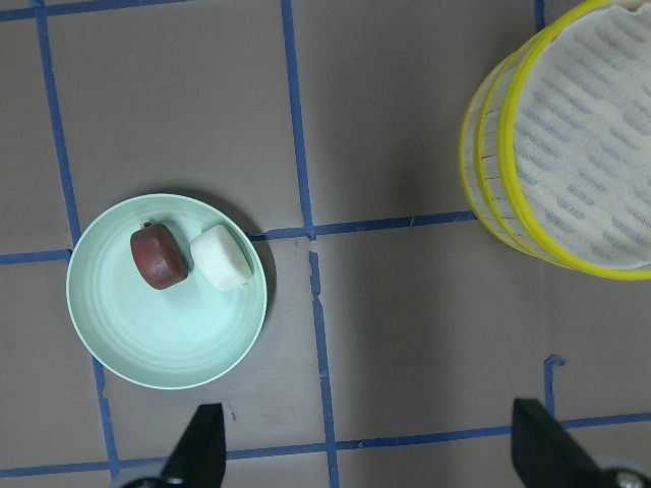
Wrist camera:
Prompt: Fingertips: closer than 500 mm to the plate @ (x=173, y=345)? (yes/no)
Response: Yes

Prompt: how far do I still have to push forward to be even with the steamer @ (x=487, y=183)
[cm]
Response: 24.8 cm

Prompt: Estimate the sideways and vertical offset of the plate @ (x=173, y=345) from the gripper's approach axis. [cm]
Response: 17.8 cm to the left and 8.5 cm down

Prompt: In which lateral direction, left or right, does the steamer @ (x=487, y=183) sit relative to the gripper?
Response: Right

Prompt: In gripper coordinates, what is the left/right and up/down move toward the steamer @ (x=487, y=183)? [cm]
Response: 12.0 cm to the right and 8.3 cm up

